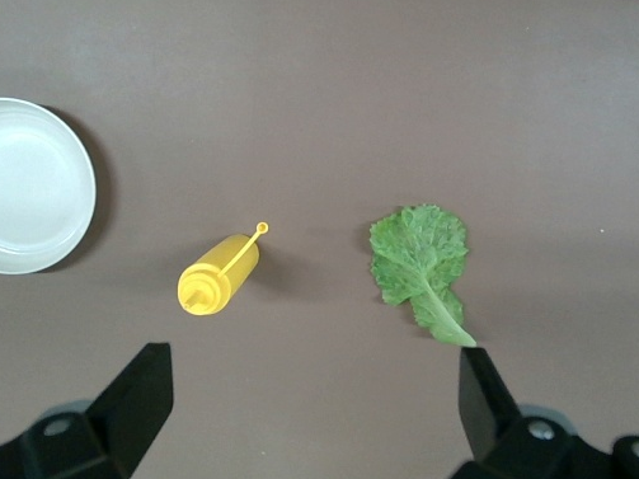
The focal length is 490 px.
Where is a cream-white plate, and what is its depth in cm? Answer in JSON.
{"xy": [17, 169], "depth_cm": 56.1}
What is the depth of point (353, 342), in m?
0.588
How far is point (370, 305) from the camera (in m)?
0.583
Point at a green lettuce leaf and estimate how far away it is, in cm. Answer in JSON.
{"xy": [418, 243], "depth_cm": 55.7}
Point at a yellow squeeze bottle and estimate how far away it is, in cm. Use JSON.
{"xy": [210, 283], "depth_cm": 42.6}
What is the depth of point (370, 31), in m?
0.550
